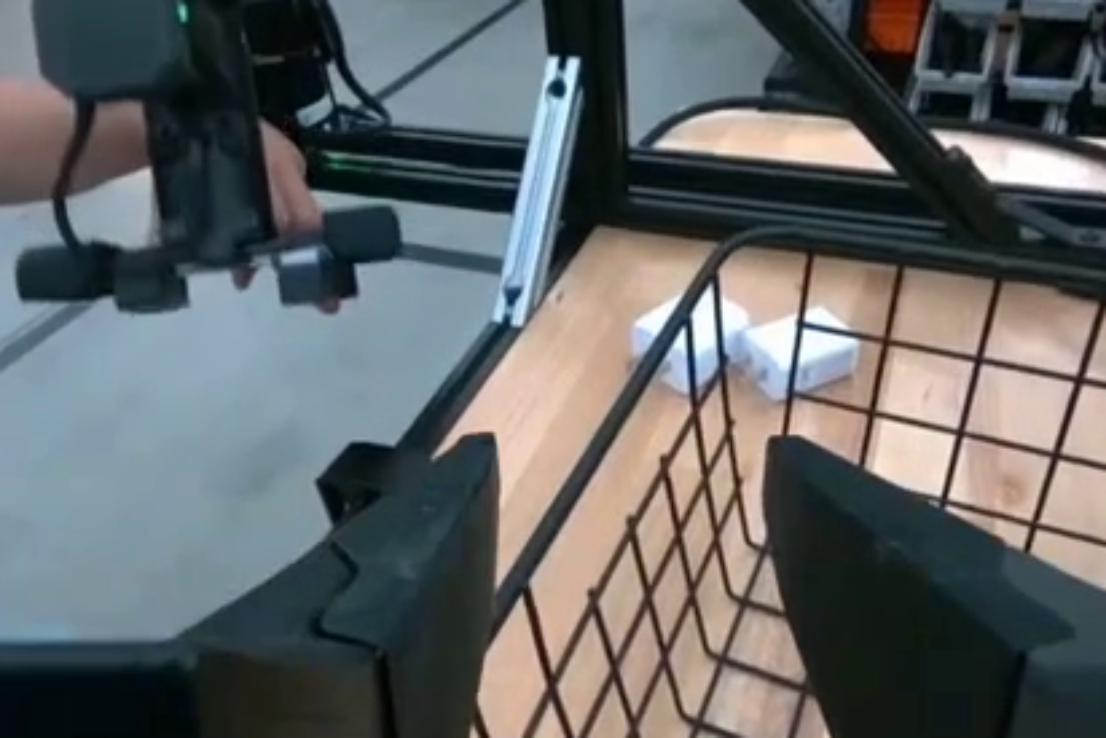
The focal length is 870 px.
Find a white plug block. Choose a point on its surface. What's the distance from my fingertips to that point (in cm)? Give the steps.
Where the fingertips would meet: pixel (626, 468), depth: about 10.9 cm
White plug block: pixel (825, 360), depth: about 41.2 cm
Forward = object depth - fingertip depth = 41.2 - 10.9 = 30.3 cm
Right of the fingertips: about 12.4 cm
Down from the fingertips: about 0.1 cm
Total distance = sqrt(forward^2 + right^2 + down^2) = sqrt(30.3^2 + 12.4^2 + 0.1^2) = 32.7 cm
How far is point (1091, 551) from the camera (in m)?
0.329
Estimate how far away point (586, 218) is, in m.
0.533
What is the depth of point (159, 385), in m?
1.853
